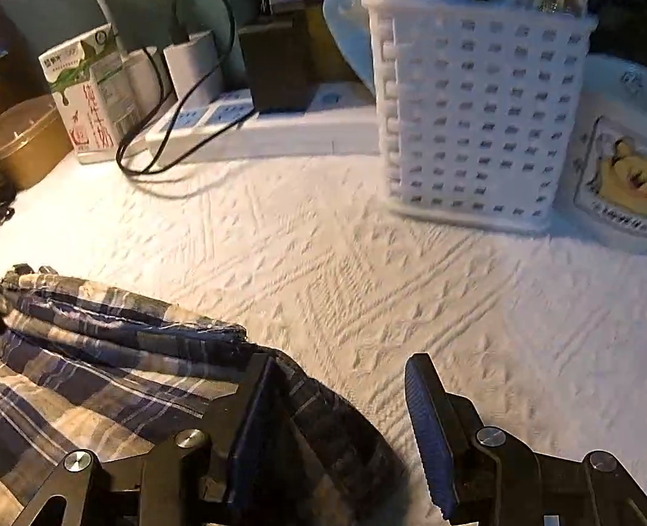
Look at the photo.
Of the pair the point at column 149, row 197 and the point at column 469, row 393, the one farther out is the point at column 149, row 197.
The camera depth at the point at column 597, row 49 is 0.17 m.
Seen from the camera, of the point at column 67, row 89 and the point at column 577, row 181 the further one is the point at column 67, row 89.
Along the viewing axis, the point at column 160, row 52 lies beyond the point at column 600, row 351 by 0.15 m.
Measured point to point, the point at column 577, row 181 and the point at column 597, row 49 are 0.12 m apart.
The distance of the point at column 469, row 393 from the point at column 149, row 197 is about 0.23 m.
